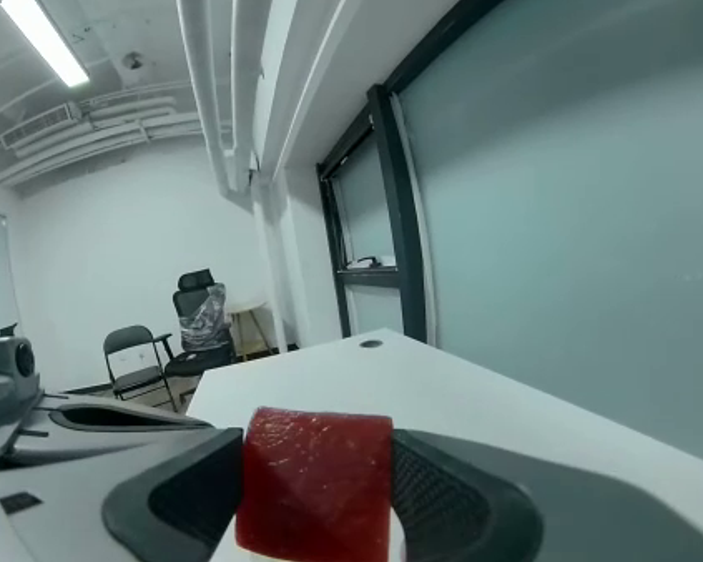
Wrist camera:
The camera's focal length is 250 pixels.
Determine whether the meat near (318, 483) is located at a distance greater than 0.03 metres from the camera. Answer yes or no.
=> yes
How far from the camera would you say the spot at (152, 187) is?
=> 2.31 metres
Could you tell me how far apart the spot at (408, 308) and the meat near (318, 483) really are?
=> 1.10 metres
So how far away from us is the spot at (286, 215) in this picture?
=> 2.06 metres
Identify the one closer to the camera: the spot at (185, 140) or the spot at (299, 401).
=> the spot at (299, 401)
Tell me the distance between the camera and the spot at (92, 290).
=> 1.99 metres
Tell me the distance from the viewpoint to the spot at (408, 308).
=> 1.14 metres
